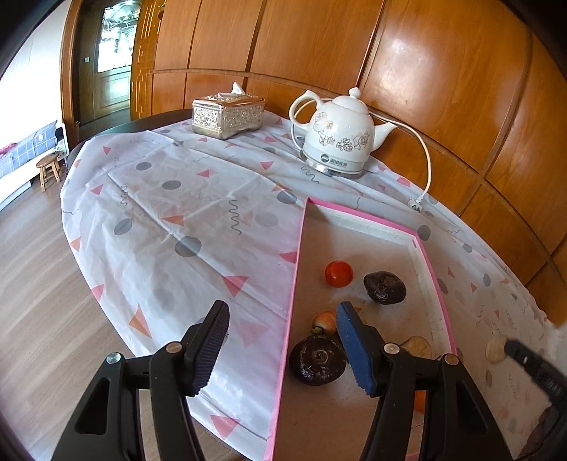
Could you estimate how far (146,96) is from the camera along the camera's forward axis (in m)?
0.89

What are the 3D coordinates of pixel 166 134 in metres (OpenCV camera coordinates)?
(-0.299, -0.289, 0.452)

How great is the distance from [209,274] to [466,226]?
0.59 m

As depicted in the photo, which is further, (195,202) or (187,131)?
(187,131)

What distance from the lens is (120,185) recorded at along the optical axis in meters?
0.27

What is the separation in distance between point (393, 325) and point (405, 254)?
13.3 centimetres

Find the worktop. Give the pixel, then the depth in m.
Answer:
[184,220], 0.251 m

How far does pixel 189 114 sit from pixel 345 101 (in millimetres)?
531

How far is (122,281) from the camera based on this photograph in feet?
0.60

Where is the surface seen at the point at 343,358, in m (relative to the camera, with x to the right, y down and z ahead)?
(0.048, 0.086, 0.148)

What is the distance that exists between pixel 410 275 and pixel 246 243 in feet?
0.74

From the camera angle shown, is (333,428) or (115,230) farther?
(115,230)

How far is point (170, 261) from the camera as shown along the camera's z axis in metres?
0.20

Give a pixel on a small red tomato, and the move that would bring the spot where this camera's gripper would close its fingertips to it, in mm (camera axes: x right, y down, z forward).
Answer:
[338, 273], offset (58, -8, 82)

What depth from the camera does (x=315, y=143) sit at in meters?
0.41

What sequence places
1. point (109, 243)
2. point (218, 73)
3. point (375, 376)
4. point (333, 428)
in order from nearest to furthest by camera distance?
point (375, 376) → point (333, 428) → point (109, 243) → point (218, 73)

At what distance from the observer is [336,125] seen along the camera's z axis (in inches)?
14.45

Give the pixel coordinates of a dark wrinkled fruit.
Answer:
(385, 287)

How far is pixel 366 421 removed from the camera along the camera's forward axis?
12.9 centimetres

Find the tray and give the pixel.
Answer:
(300,270)

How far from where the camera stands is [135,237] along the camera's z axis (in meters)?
0.21
